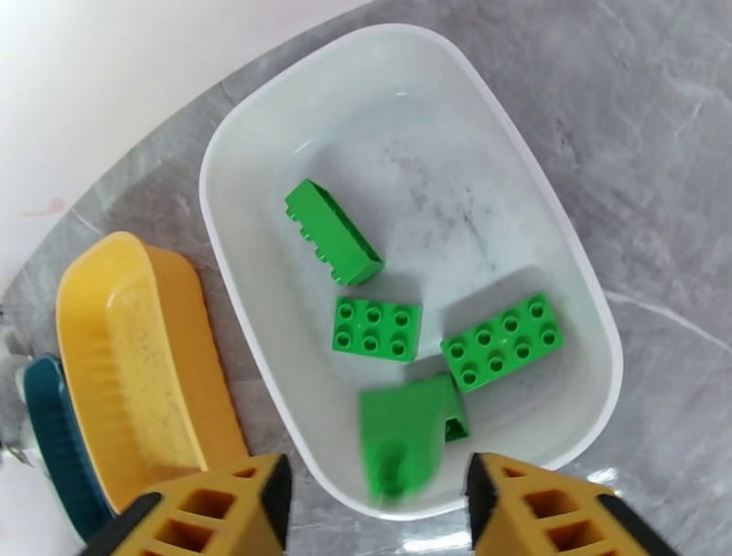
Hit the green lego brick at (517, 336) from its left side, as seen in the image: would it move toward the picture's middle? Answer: No.
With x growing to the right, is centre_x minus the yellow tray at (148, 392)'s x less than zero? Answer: No.
